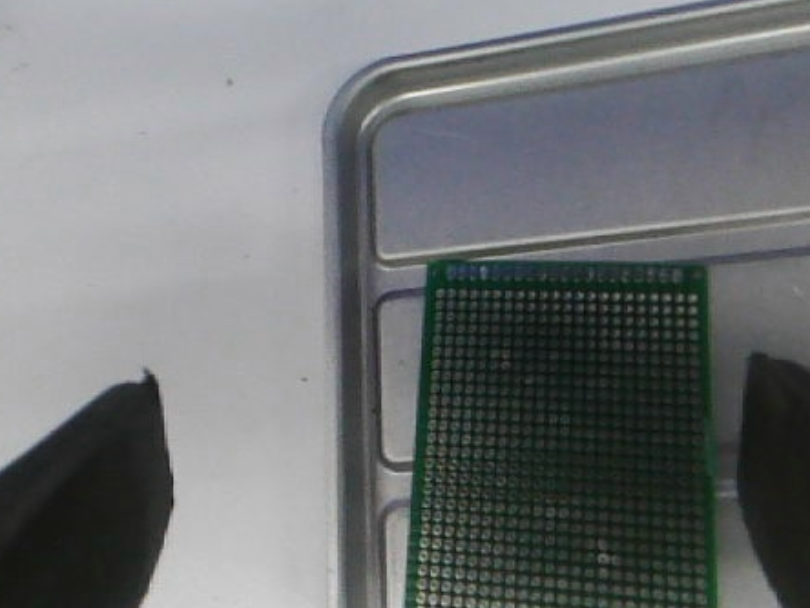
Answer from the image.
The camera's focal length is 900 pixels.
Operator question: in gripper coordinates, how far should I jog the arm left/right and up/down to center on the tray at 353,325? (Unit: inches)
0.9 inches to the left and 1.1 inches down.
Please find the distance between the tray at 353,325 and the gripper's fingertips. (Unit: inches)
3.6 inches.
